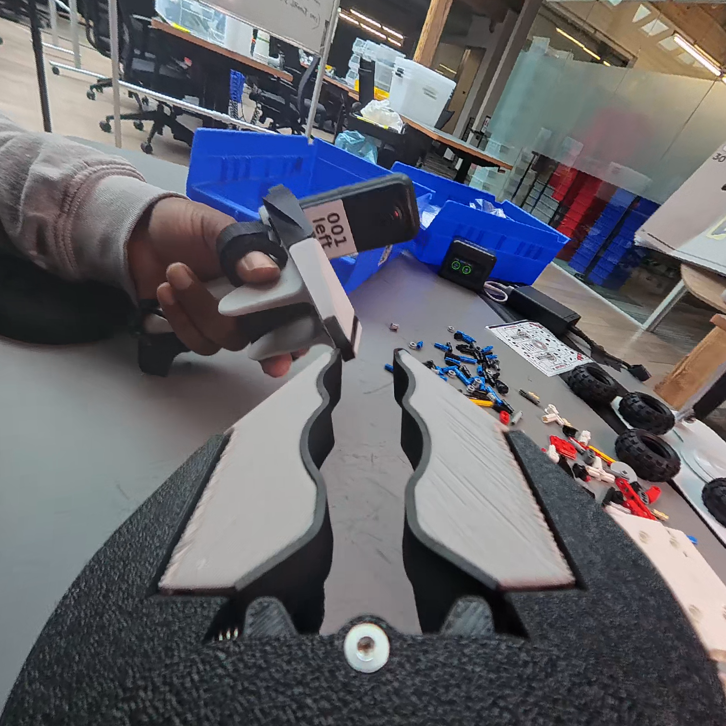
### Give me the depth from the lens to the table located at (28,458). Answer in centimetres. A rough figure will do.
Approx. 20 cm.

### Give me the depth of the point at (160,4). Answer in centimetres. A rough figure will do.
Approx. 234 cm.

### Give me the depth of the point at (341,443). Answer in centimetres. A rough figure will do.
Approx. 27 cm.

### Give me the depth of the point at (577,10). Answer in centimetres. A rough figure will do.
Approx. 477 cm.

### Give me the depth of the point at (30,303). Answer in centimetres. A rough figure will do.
Approx. 26 cm.

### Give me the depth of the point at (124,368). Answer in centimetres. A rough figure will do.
Approx. 27 cm.

